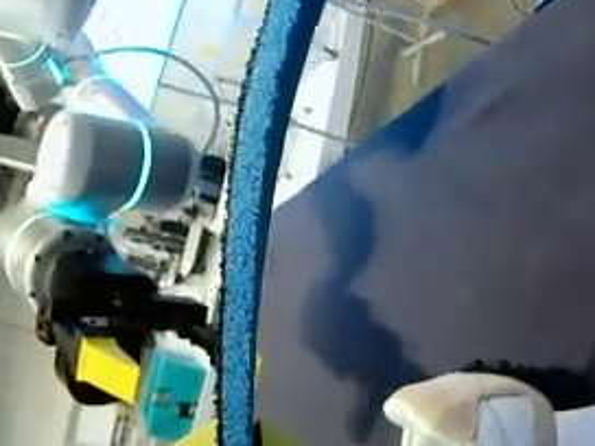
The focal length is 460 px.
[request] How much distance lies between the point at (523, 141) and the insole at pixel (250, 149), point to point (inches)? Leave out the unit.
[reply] 13.2
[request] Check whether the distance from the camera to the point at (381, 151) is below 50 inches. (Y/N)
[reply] Y
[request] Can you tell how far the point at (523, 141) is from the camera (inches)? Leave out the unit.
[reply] 13.3
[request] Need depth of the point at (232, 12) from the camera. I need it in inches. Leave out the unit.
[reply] 127.3
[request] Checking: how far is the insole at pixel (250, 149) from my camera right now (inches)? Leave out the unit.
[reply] 2.8
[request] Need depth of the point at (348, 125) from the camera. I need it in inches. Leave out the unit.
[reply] 119.6
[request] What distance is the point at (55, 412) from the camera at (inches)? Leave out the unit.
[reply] 274.9
